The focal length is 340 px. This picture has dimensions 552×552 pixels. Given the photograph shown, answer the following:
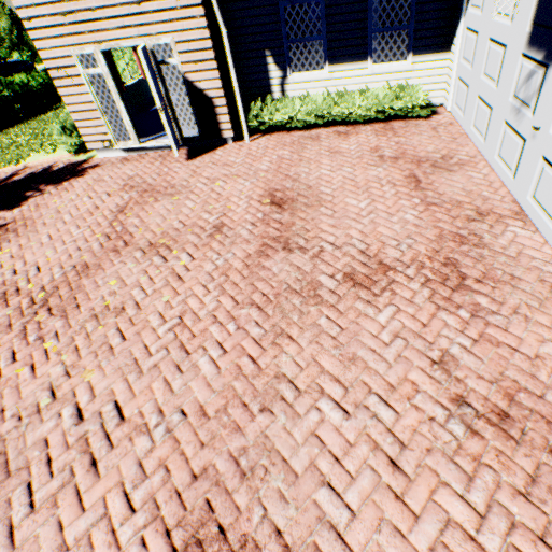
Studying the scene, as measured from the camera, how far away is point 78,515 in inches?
118

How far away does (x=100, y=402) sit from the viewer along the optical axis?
3.77 meters

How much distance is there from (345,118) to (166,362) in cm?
740

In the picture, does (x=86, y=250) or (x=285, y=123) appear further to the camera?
(x=285, y=123)

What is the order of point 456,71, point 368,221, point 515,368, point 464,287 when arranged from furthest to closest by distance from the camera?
point 456,71
point 368,221
point 464,287
point 515,368

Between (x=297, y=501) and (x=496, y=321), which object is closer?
(x=297, y=501)

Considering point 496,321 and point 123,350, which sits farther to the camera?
point 123,350

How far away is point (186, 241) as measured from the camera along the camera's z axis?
19.1 ft

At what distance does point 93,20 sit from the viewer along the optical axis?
7.59m

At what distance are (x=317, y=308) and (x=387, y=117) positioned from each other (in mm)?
6758

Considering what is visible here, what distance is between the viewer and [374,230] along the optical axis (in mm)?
5116

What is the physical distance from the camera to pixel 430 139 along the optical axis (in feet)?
23.6

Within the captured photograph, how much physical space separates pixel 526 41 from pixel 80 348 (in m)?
7.16

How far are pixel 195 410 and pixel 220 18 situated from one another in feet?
24.9

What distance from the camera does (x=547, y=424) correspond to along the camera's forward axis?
2727 millimetres

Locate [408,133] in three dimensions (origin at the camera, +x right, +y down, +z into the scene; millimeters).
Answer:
(3067, -3282, 7621)

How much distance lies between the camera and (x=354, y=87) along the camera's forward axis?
28.1ft

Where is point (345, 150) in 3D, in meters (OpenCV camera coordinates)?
(1.59, -2.83, 7.52)

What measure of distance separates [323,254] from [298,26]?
6645mm

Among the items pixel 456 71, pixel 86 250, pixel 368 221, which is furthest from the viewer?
pixel 456 71

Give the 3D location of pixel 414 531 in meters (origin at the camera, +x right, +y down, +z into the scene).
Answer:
(0.99, 1.80, 2.43)

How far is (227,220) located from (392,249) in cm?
291

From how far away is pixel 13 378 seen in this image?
4.27 m
